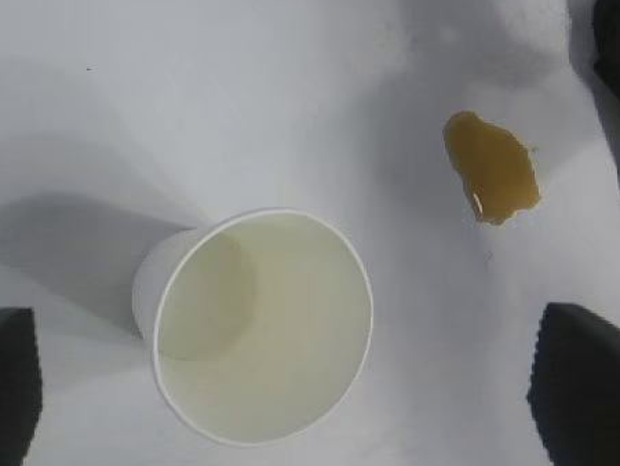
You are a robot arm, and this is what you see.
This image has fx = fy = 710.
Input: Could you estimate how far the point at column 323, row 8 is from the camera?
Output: about 11.6 in
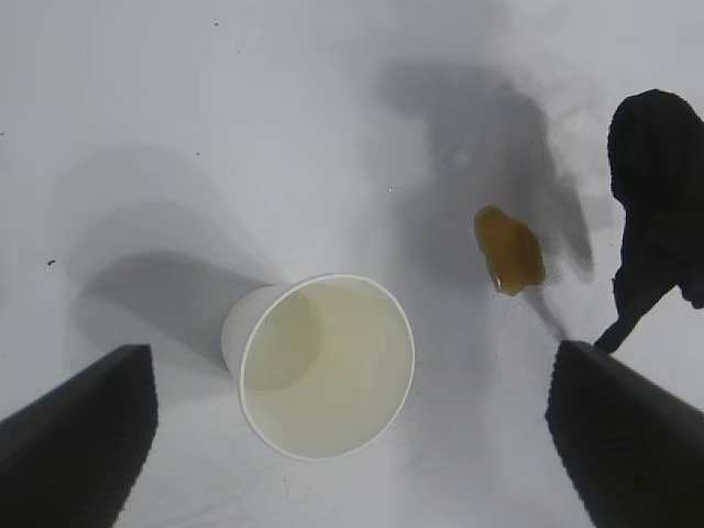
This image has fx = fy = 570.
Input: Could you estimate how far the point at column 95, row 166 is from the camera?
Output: about 9.6 in
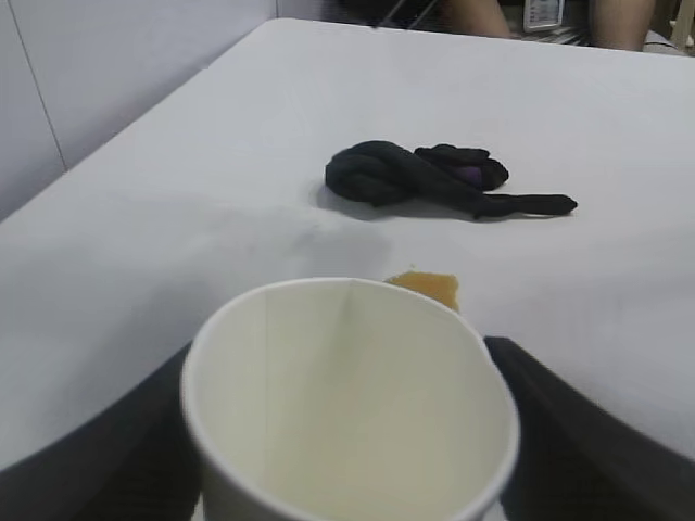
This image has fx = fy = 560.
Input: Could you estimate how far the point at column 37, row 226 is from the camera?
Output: about 13.6 in
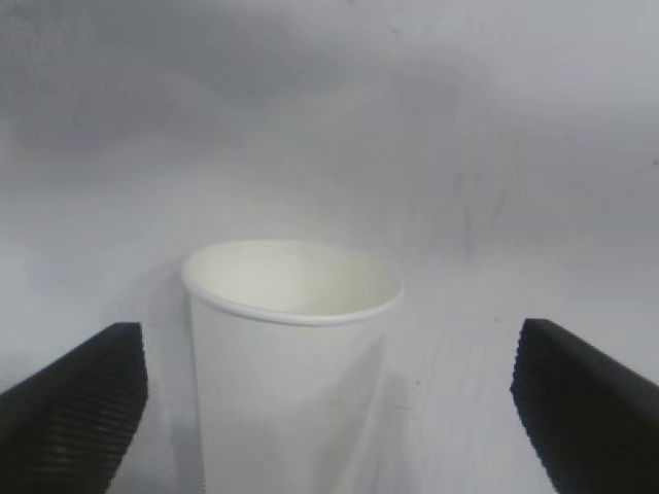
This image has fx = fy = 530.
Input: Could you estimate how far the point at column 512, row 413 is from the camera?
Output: about 8.0 in
